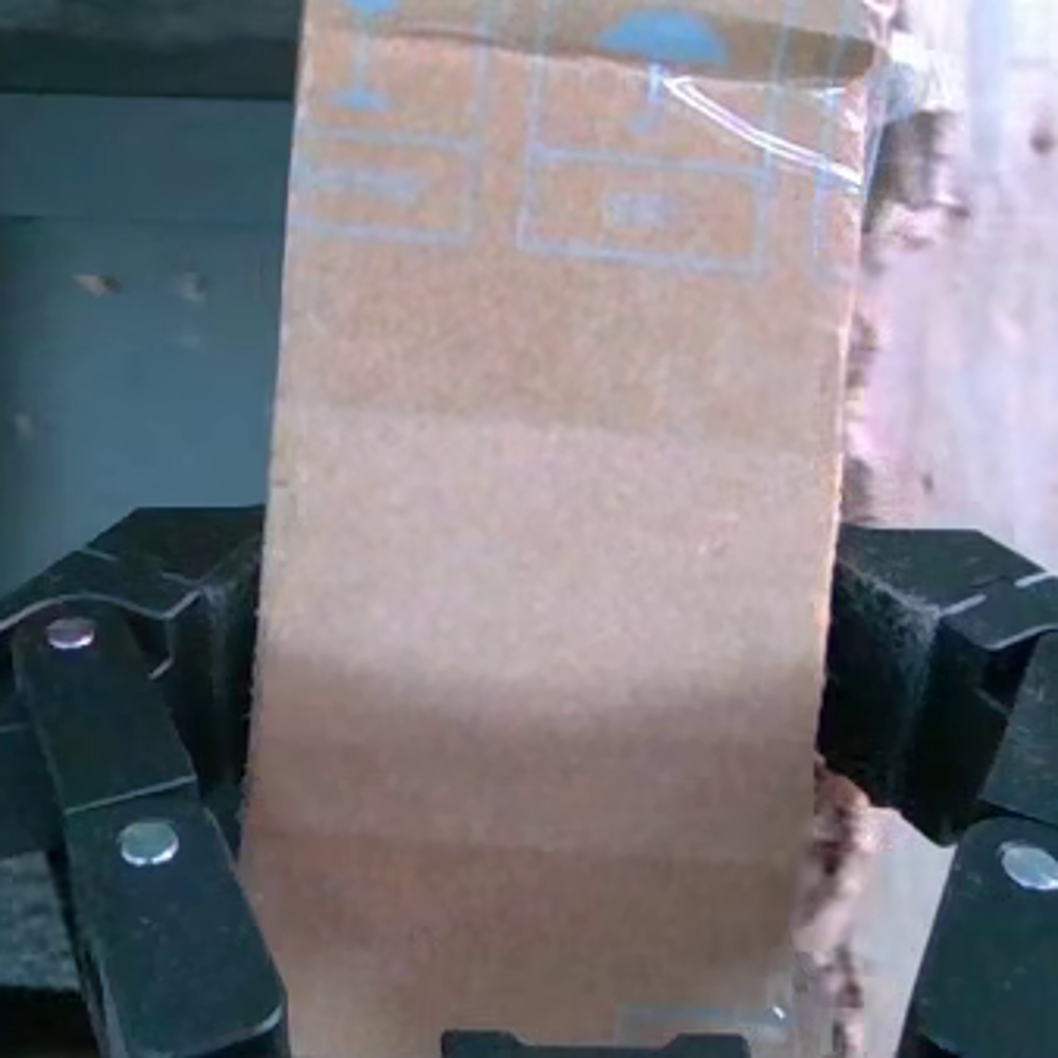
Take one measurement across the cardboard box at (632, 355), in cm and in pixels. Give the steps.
Physical span ≈ 4.9 cm
Endpoints: (285, 330), (840, 371)
Span in the image = √((840 - 285)² + (371 - 330)²) = 557 px
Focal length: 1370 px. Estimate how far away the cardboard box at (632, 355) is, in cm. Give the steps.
Distance = focal length × physical span / span in the image = 1370 × 4.9 / 557 = 12.1 cm
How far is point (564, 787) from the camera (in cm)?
12.3
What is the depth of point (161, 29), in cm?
36.1
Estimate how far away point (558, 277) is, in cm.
12.0
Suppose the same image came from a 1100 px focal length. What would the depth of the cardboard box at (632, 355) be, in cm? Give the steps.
Distance = focal length × physical span / span in the image = 1100 × 4.9 / 557 = 9.7 cm
